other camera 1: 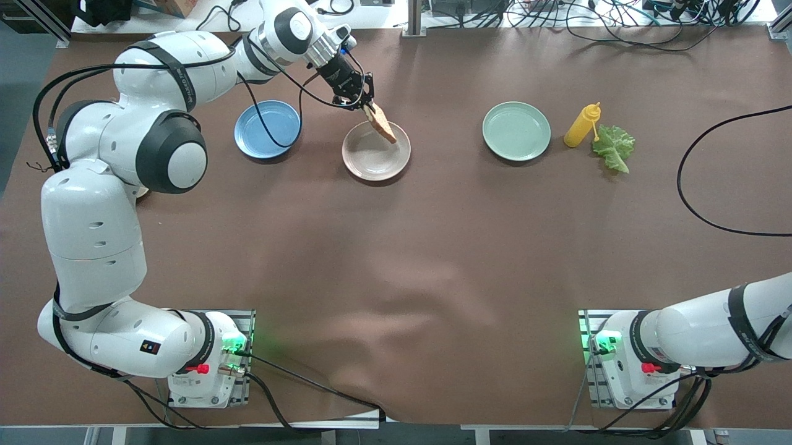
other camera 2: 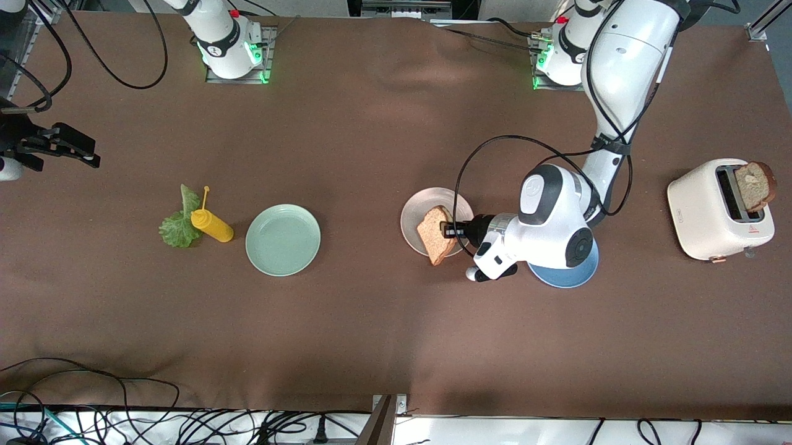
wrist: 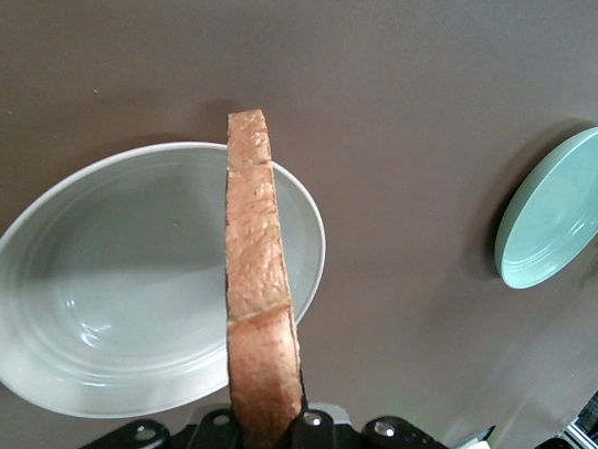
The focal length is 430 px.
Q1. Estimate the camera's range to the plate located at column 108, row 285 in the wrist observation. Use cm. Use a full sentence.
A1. The camera is separated from the plate located at column 108, row 285 in the wrist observation by 23.6 cm.

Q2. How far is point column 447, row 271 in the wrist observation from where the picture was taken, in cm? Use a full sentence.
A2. The distance between the lens and point column 447, row 271 in the wrist observation is 44.9 cm.

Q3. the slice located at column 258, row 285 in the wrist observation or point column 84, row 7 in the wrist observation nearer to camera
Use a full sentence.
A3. Of point column 84, row 7 in the wrist observation and the slice located at column 258, row 285 in the wrist observation, the one nearer the lens is the slice located at column 258, row 285 in the wrist observation.

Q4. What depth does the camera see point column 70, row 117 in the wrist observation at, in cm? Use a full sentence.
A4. Point column 70, row 117 in the wrist observation is at a depth of 20.2 cm.

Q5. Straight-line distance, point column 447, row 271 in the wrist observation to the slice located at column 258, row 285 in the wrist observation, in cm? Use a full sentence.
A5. A straight line from point column 447, row 271 in the wrist observation to the slice located at column 258, row 285 in the wrist observation would be 36.8 cm long.

